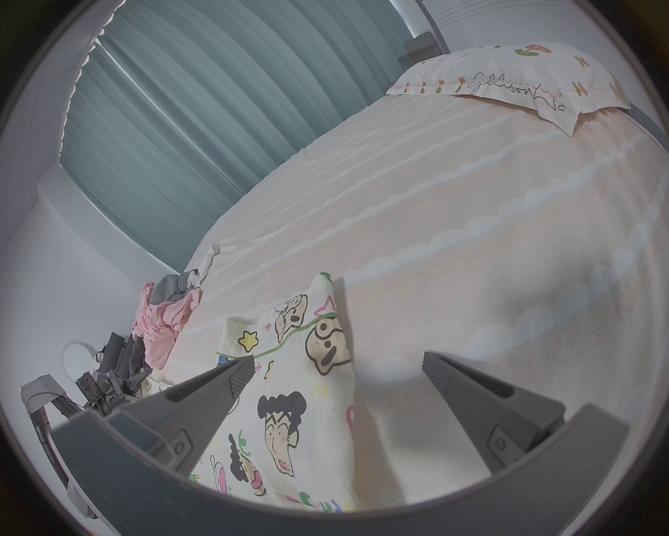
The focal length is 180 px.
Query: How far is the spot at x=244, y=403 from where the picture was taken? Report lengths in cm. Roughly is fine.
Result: ~12cm.
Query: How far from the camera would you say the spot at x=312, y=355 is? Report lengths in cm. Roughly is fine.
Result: ~12cm.
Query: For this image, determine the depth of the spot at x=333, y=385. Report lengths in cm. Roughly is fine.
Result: ~10cm.
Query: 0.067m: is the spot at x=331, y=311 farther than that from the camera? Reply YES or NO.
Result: YES.
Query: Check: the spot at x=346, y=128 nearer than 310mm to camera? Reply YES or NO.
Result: NO.
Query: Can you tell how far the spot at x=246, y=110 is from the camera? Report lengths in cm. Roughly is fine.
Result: ~88cm.
